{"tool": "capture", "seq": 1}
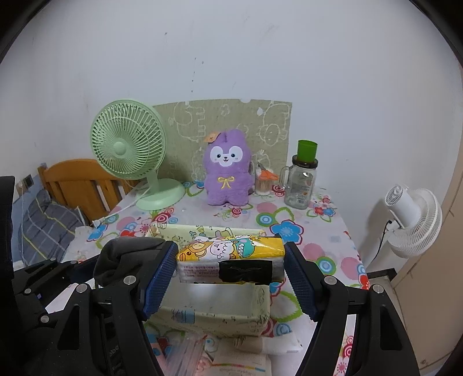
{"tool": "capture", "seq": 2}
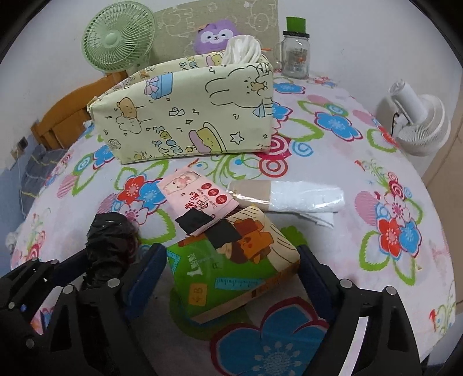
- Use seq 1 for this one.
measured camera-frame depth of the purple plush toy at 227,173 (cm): 47.6
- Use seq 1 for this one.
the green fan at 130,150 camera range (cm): 35.5
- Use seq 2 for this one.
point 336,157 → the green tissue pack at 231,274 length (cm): 17.4
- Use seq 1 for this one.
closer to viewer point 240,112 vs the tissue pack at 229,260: tissue pack at 229,260
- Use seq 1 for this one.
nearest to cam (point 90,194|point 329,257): point 329,257
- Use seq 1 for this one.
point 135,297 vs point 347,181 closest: point 135,297
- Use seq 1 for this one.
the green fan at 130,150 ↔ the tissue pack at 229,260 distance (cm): 37.1
